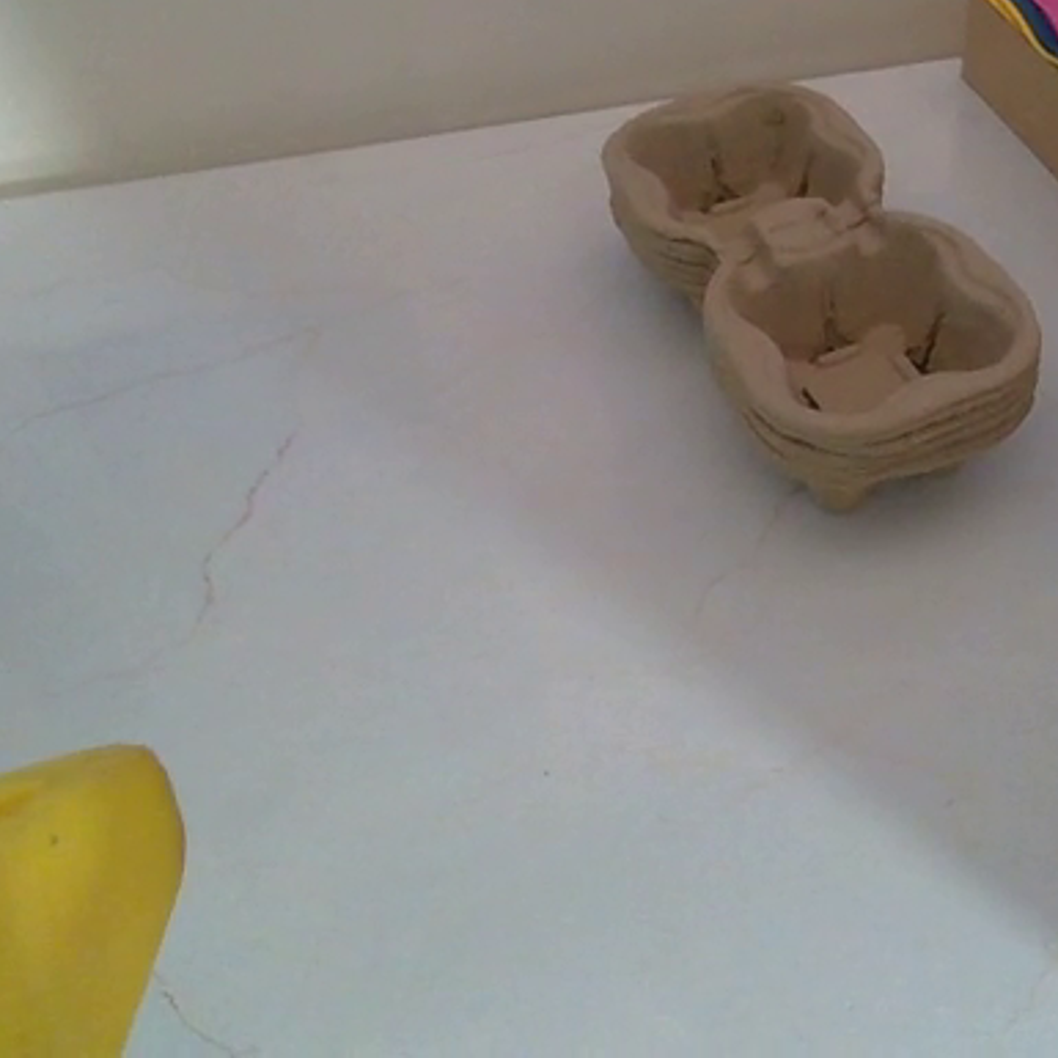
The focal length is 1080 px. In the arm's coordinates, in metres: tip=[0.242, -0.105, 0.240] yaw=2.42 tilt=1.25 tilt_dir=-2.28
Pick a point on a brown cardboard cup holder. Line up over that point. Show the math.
Brown cardboard cup holder: at (872, 344)
Going straight down, the gripper lands: below the picture
Offset right in the picture ≈ 0.056 m
Offset up in the picture ≈ 0.273 m
Picture right, in the arm's axes = (cos(yaw), sin(yaw)) = (cos(2.42), sin(2.42)) = (-0.751, 0.661)
Picture up, in the arm's axes = (-sin(yaw), cos(yaw)) = (-0.661, -0.751)
Move = offset right × picture right + offset up × picture up = 0.056 × (-0.751, 0.661) + 0.273 × (-0.661, -0.751) = (-0.223, -0.168) m
Target = tip + move = (0.242, -0.105) + (-0.223, -0.168) = (0.019, -0.273) m
Length of the move = √((-0.223)² + (-0.168)²) = 0.279 m
Lined up already (within 0.02 m)? 0.279 ≥ 0.02, so no
